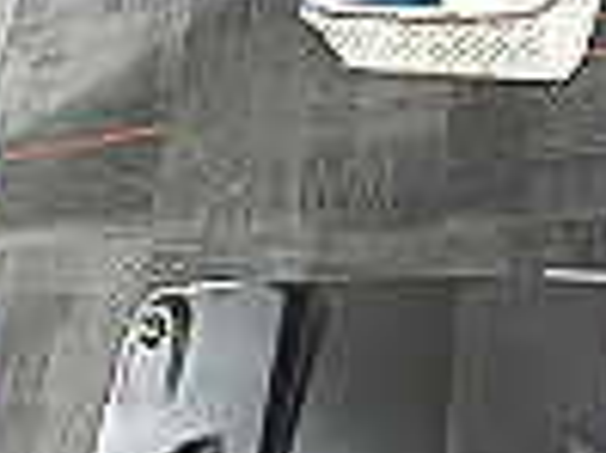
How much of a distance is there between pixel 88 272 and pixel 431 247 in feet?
2.52

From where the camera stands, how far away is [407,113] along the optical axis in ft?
2.88

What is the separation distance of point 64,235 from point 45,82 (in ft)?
1.69

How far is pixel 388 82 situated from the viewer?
0.91 meters

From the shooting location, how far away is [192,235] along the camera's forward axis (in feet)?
3.46

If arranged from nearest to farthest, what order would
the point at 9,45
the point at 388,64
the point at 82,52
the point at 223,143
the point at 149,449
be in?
the point at 149,449 → the point at 388,64 → the point at 223,143 → the point at 82,52 → the point at 9,45

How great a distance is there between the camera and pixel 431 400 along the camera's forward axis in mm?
498

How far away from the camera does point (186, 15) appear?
125.4 centimetres

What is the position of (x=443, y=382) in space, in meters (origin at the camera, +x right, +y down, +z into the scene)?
(0.131, 0.145, 0.500)

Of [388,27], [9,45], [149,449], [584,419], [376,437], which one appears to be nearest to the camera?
[584,419]

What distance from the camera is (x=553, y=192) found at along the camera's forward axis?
727 millimetres

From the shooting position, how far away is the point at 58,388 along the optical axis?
1132 mm

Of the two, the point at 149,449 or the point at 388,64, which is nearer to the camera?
the point at 149,449

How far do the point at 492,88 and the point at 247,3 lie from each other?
604mm

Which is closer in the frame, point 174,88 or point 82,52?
point 174,88

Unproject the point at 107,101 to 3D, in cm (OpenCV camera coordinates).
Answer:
(-48.5, -31.2, 132.1)

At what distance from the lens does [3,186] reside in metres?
1.46

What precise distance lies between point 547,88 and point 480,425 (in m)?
0.53

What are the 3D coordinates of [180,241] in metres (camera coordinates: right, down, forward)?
(-0.242, 0.030, 1.065)

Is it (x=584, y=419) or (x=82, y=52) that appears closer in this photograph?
(x=584, y=419)

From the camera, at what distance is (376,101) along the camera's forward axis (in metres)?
0.92

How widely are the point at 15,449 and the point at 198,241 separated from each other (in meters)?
0.61

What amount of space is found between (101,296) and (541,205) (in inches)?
34.51
